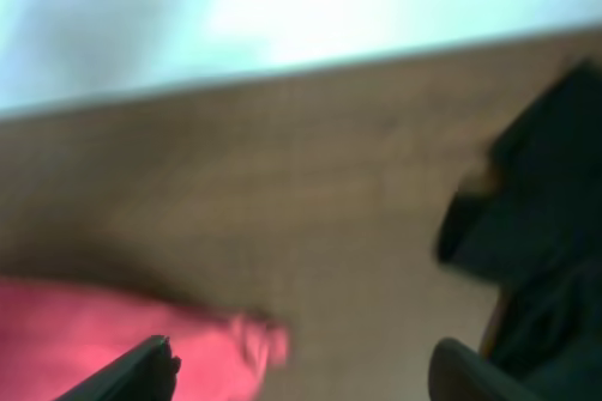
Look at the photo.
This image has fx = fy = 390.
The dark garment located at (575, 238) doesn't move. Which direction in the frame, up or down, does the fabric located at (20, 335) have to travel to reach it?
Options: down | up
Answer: up
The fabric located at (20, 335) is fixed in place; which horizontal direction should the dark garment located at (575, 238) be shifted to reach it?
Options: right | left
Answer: left
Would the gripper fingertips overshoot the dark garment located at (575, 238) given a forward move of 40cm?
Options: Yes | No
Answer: Yes
